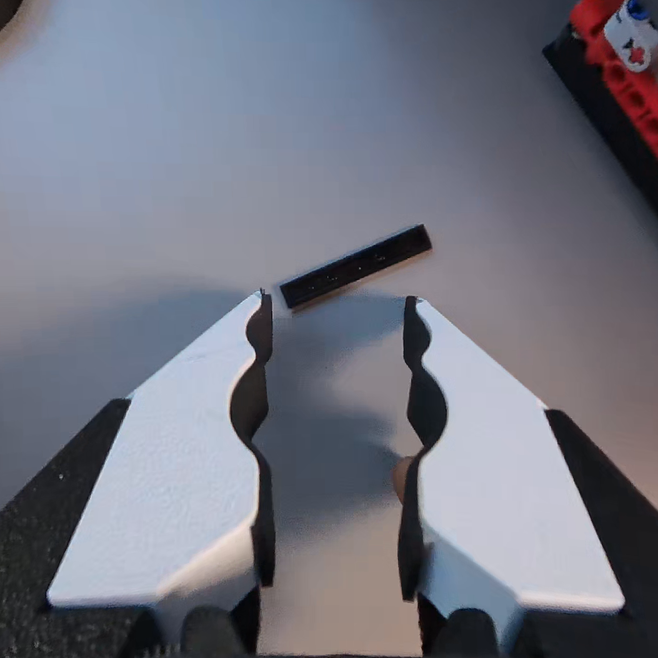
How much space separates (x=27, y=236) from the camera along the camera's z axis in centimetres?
17.3

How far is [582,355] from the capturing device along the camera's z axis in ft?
0.486

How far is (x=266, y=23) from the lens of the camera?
0.525ft

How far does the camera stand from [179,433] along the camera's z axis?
87 mm

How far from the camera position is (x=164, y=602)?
2.42 inches

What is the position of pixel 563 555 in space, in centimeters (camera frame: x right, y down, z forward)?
(3.2, 3.1, 6.5)

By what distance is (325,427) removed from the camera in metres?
0.160

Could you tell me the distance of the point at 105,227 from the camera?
16.9 cm

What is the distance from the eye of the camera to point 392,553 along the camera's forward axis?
0.517ft

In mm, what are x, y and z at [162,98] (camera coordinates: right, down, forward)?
(-53, -73, 166)

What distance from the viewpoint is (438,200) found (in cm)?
15.4
